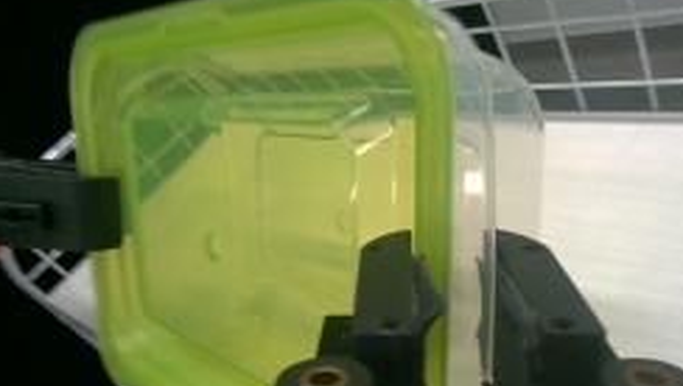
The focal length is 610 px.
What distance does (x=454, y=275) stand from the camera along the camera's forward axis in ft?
0.305

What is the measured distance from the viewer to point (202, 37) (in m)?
0.170

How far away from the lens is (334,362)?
0.226 ft

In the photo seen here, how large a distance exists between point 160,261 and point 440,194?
155 mm

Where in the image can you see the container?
(270,225)

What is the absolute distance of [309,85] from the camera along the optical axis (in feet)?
0.580

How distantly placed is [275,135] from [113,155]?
0.059m

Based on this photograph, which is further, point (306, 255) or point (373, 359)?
point (306, 255)

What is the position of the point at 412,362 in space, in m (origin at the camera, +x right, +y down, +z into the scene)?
(0.009, 0.020, 0.071)

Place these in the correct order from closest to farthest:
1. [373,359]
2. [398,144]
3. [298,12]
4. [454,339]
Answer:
[373,359]
[454,339]
[298,12]
[398,144]

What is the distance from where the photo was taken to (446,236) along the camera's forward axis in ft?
0.305

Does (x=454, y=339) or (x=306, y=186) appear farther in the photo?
(x=306, y=186)

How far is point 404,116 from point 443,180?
69 mm

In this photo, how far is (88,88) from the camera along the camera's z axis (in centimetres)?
19.9

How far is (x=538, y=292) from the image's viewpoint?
80 mm

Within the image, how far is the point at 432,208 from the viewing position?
0.309 ft

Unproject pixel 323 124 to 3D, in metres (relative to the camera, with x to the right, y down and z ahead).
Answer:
(-0.005, -0.019, 0.176)
